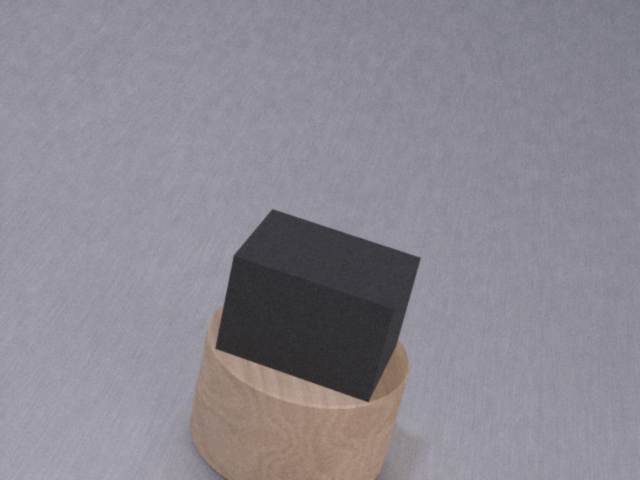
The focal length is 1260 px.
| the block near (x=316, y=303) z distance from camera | 11.5 in. |
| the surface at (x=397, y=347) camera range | 12.7 in. |
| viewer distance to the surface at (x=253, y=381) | 11.7 in. |
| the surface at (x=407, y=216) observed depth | 18.0 in. |
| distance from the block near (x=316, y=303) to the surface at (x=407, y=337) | 3.9 in. |
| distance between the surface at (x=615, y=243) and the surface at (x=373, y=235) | 3.9 in. |
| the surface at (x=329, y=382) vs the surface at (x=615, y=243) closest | The surface at (x=329, y=382). |
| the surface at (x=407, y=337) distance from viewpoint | 15.1 in. |
